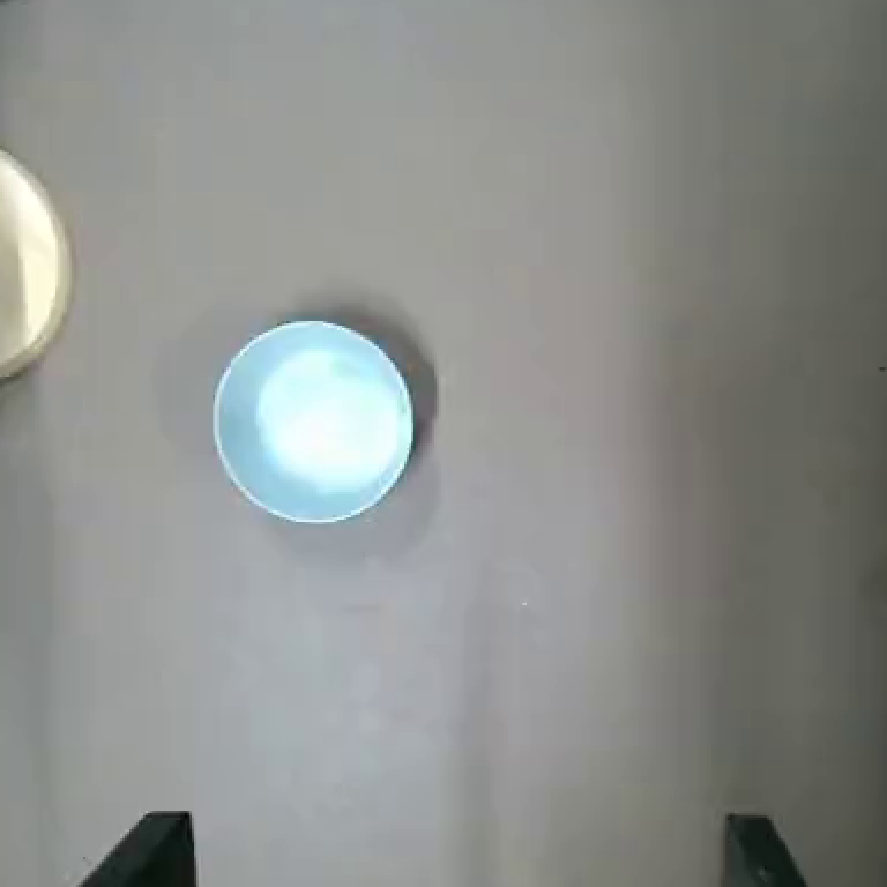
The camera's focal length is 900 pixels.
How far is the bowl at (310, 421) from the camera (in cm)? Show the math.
Real span: about 12.3 cm
Edge pixels: (312, 322), (312, 523)
Apparent span = 523 - 322 = 201 px
Depth = focal length * real span / apparent span = 900 * 12.3 / 201 = 55.1 cm
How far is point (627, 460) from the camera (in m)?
0.576
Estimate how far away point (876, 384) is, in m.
0.564
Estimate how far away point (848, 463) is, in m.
0.572
